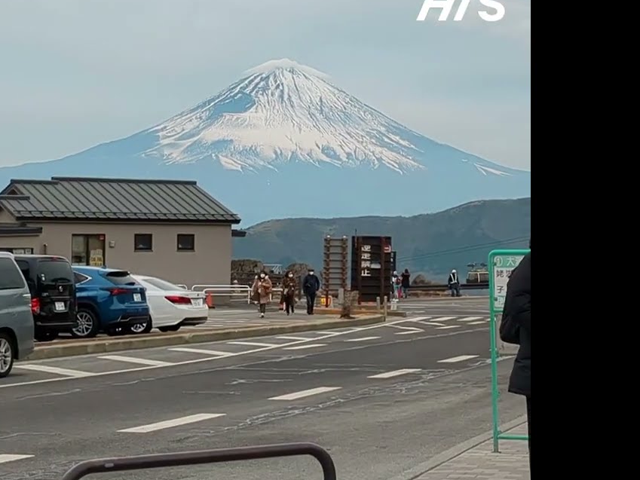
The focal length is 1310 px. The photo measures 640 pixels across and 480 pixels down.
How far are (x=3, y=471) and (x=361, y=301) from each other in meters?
35.1

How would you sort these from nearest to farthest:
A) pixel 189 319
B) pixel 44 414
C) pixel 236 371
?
pixel 44 414 → pixel 236 371 → pixel 189 319

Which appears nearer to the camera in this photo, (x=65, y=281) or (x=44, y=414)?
(x=44, y=414)

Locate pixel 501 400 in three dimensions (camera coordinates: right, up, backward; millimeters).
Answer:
(2135, -1889, -15588)

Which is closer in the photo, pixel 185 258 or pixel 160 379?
pixel 160 379

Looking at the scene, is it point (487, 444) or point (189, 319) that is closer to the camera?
point (487, 444)

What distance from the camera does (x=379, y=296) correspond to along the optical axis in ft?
145

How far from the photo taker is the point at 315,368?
20570 mm

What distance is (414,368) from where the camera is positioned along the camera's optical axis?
20.5 metres

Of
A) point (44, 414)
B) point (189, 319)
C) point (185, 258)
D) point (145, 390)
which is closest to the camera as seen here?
point (44, 414)

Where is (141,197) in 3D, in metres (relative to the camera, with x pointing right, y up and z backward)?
(-7.30, 1.76, -53.50)

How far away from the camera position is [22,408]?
1452cm

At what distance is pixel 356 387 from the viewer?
1726cm

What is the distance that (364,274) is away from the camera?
147 feet

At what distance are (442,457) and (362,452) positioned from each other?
1.07 metres

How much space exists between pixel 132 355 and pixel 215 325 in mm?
9291

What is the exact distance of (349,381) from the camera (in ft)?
59.9

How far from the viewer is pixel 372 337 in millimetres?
29183

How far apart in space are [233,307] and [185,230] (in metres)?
4.39

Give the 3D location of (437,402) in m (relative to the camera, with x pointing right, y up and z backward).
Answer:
(1.36, -1.88, -15.26)

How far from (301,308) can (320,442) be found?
35.2 metres

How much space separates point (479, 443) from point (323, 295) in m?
38.8

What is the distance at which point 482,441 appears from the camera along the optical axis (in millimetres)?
11078
